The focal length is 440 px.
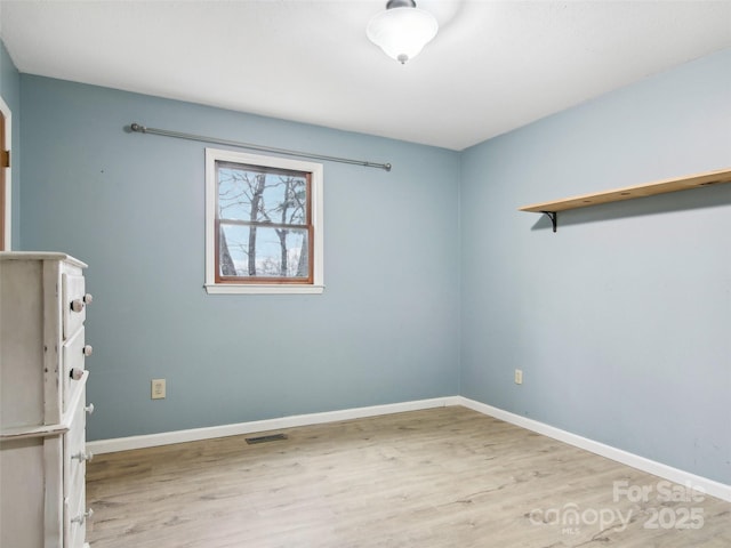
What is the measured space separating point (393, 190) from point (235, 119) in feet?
4.75

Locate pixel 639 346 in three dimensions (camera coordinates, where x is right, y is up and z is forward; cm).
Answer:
(171, -45, 273)

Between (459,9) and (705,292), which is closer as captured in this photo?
(459,9)

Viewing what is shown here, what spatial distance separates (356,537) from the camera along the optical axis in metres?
1.94

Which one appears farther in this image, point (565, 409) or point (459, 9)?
point (565, 409)

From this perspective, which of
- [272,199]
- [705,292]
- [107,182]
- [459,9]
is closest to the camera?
[459,9]

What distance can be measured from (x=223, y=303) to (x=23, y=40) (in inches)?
74.6

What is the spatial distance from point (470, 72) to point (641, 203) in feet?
4.43

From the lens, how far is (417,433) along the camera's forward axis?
3.35m

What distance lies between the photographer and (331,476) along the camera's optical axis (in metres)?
2.56

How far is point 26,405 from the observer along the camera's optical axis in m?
1.18

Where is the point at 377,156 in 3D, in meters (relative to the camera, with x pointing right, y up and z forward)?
(0.11, 1.04, 3.87)

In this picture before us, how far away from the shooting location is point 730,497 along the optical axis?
89.7 inches

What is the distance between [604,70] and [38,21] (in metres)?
3.11

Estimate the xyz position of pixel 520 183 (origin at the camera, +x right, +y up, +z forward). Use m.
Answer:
(1.28, 0.75, 3.63)

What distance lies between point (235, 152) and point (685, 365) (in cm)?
326

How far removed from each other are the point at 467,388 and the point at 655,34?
302 cm

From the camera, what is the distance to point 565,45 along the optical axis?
2.37 m

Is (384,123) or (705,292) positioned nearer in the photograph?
(705,292)

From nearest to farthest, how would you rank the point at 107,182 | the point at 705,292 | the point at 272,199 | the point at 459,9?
the point at 459,9, the point at 705,292, the point at 107,182, the point at 272,199

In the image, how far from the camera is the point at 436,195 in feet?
13.6

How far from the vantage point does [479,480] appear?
2525 millimetres

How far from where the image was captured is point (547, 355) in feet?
11.0
